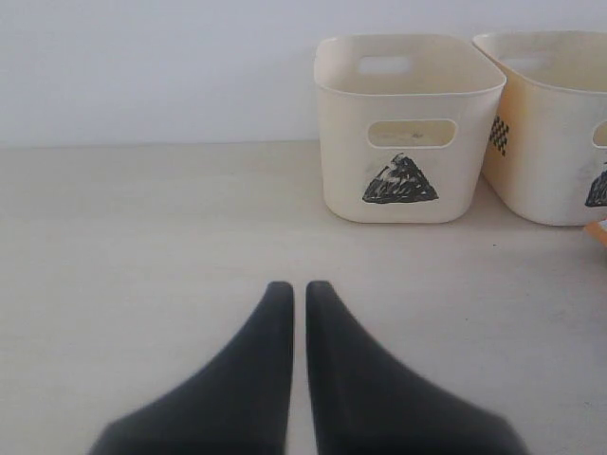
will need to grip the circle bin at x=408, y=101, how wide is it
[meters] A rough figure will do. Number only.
0.16

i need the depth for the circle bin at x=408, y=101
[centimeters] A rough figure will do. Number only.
40

